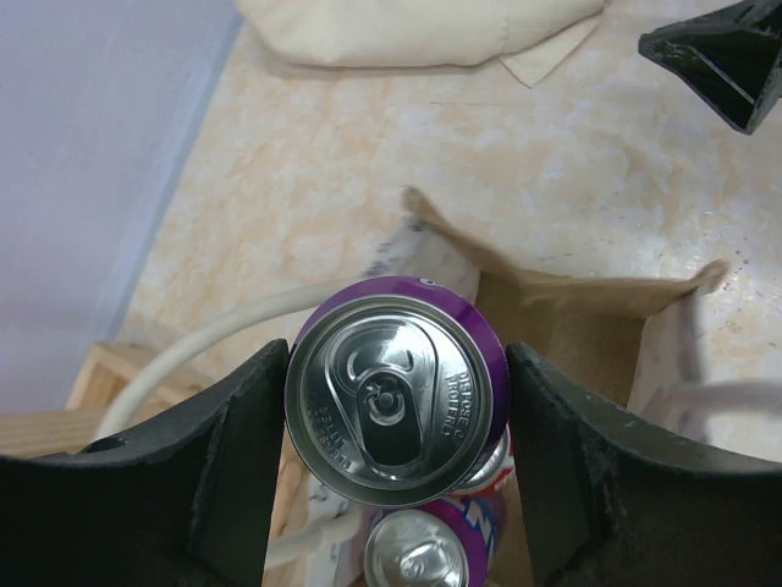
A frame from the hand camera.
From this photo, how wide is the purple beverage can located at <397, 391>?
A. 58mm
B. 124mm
A
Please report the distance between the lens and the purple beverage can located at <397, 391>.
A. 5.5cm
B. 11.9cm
B
